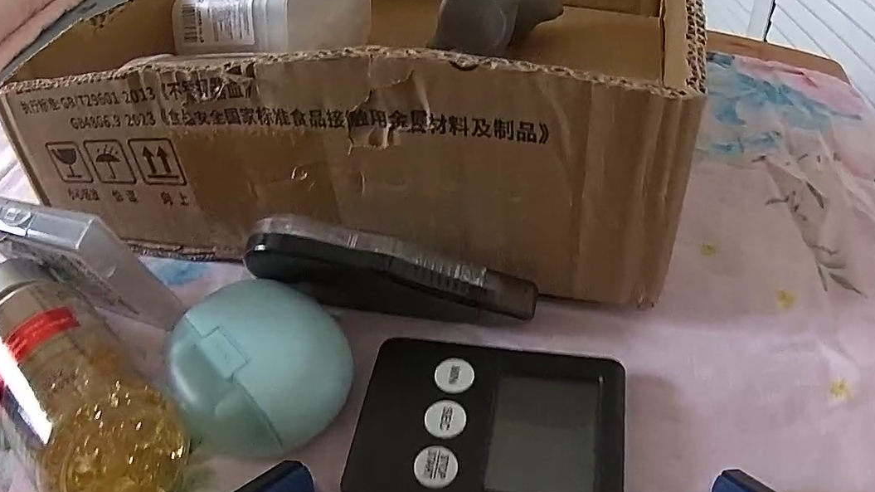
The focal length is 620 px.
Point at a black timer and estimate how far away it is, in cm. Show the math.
Position in the image: (492, 439)
Endpoints: (358, 425), (623, 451)
Span in the image = √((623 − 358)² + (451 − 425)²) = 266 px
Actual span ≈ 6.8 cm
Distance from the camera = focal length × actual span ÷ span in the image = 620 × 6.8 ÷ 266 = 15.8 cm
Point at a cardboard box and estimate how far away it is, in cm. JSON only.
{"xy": [542, 165], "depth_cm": 15.1}
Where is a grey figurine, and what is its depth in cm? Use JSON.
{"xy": [496, 1], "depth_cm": 23.8}
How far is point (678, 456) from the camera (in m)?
0.157
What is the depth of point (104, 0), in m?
0.711
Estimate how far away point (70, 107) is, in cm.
15.8
